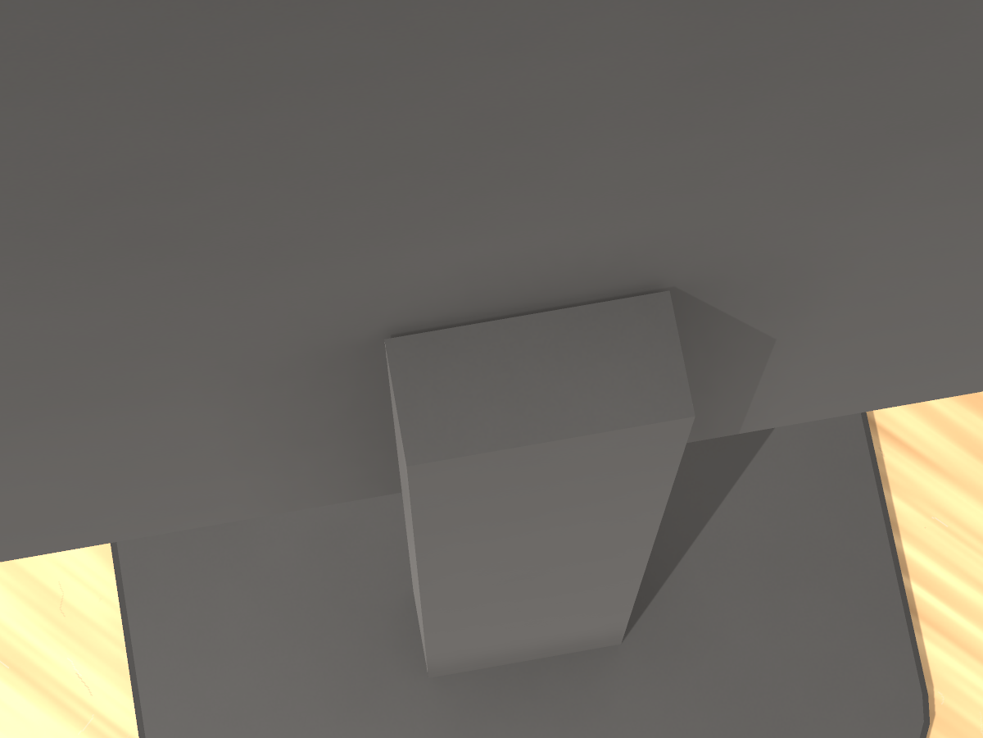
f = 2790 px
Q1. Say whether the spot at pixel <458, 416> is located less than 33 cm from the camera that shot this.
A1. nope

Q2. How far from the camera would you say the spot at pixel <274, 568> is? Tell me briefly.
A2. Depth: 79.0 cm.

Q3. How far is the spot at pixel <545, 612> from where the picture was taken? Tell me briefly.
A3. Approximately 70.9 cm.

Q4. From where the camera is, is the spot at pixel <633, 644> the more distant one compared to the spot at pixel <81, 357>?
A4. yep

